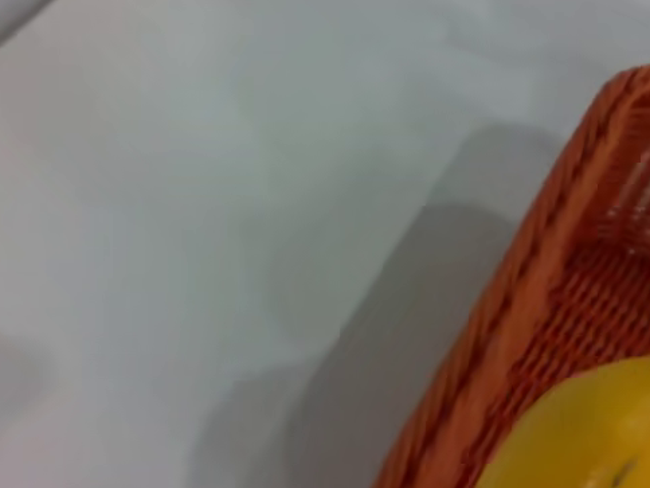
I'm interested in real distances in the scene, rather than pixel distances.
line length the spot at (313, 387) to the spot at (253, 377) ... 3 cm
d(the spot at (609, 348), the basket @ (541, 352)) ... 3 cm
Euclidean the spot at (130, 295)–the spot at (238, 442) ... 8 cm
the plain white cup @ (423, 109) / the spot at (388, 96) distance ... no plain white cup visible
